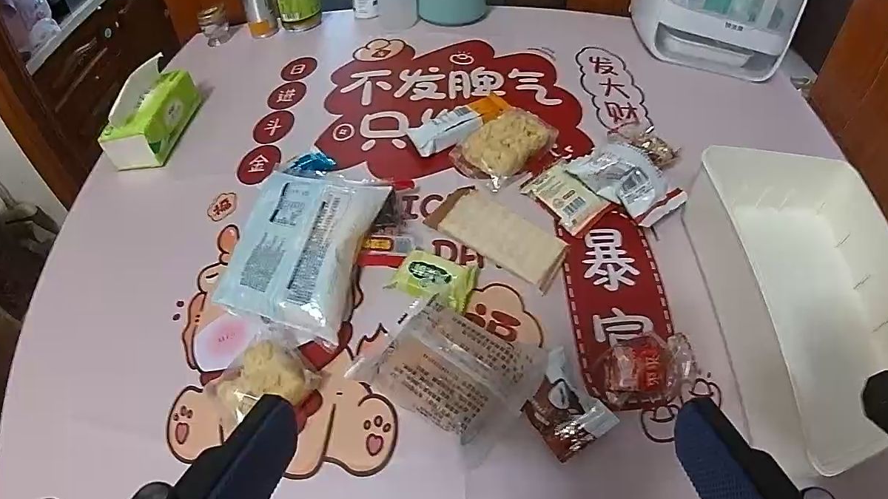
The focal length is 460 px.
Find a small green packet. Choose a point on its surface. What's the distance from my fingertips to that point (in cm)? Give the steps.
Where the fingertips would meet: at (478, 390), depth ≈ 13.1 cm
Small green packet: at (431, 278), depth ≈ 37.9 cm
Ahead = object depth - fingertip depth = 37.9 - 13.1 = 24.8 cm
Right of the fingertips ≈ -3.9 cm
Down from the fingertips ≈ -2.9 cm
Straight-line distance = √(ahead² + right² + down²) = √(24.8² + (-3.9)² + (-2.9)²) = 25.3 cm
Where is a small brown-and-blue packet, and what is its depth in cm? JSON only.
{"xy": [568, 415], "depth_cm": 32.0}
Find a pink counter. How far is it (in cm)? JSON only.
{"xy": [113, 363], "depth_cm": 33.1}
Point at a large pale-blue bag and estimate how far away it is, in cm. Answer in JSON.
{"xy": [298, 252], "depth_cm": 36.8}
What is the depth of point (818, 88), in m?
1.714
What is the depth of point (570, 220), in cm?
42.6
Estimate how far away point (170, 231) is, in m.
0.416
